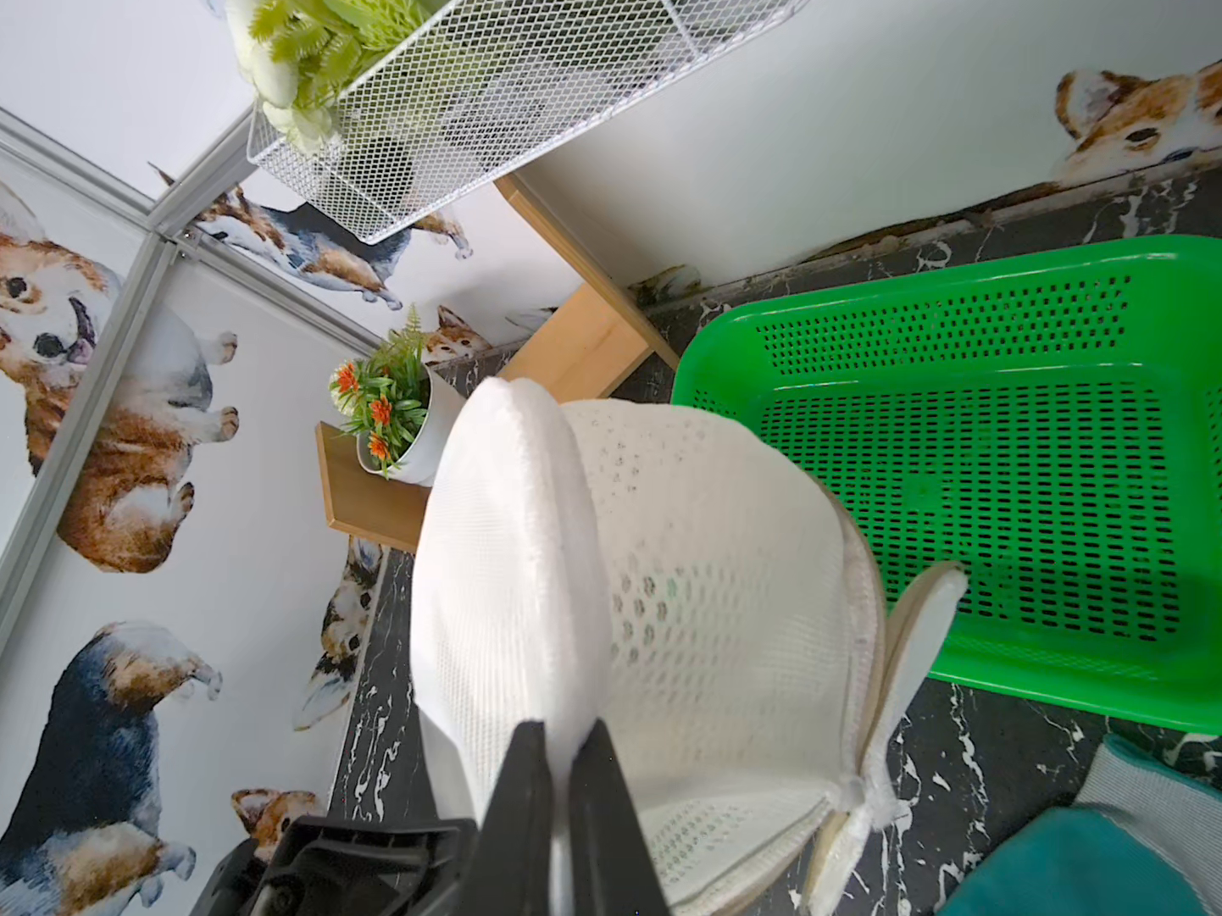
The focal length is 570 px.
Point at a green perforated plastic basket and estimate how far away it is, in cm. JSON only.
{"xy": [1073, 419], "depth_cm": 42.0}
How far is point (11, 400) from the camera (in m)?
0.613
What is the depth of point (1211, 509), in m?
0.356
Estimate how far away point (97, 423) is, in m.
0.656
